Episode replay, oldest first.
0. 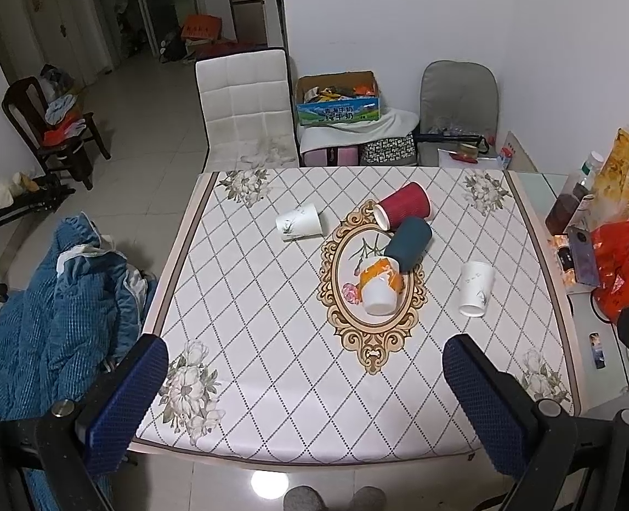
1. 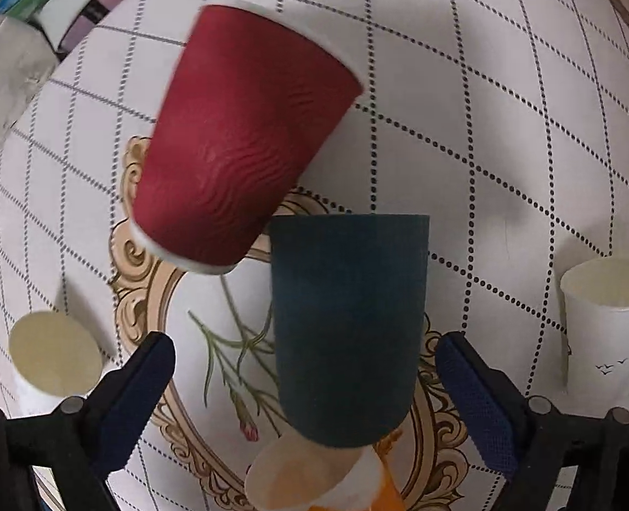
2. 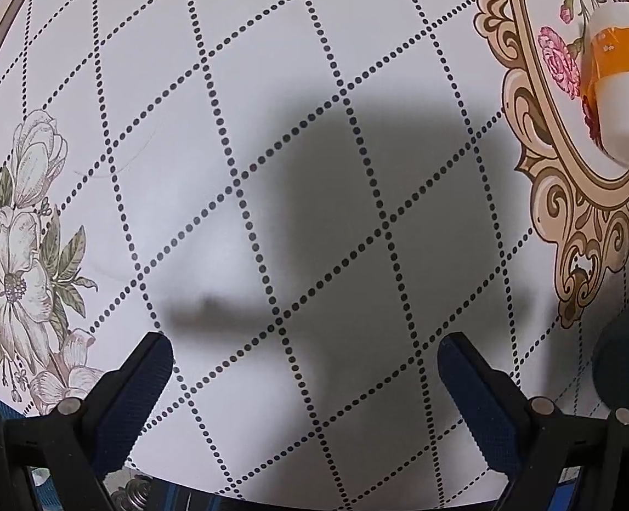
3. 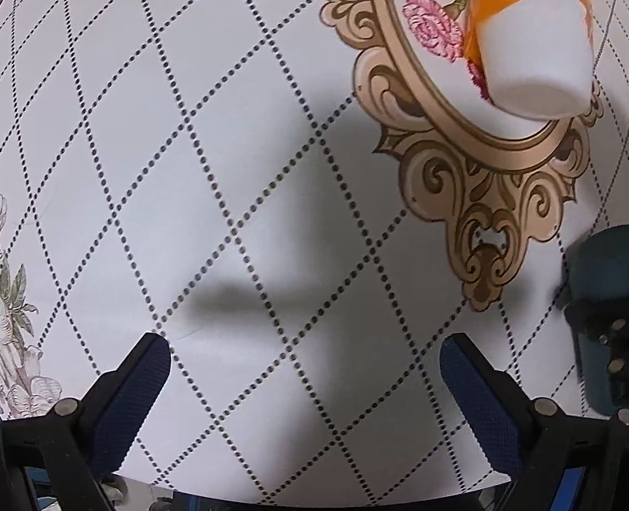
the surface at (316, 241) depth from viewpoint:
13.6 inches
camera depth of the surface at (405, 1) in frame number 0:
42.6 inches
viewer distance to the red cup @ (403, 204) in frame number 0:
27.8 inches
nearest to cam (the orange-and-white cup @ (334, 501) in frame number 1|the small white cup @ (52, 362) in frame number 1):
the orange-and-white cup
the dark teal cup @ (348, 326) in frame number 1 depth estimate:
5.1 inches
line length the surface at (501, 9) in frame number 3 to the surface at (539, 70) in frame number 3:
3.0 inches
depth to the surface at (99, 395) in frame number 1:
2.9 inches
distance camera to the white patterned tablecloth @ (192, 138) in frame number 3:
13.0 inches
